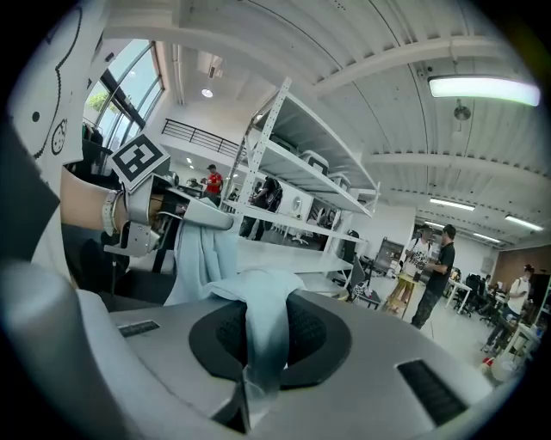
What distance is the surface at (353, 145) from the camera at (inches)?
Approximately 89.0in
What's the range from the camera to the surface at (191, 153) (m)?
Approximately 5.156m
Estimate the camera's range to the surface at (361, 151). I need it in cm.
Approximately 206.7cm
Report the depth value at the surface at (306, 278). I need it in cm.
Approximately 191.1cm
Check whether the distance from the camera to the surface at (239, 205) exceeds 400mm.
Yes
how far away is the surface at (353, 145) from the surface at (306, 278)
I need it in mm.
Approximately 2737mm
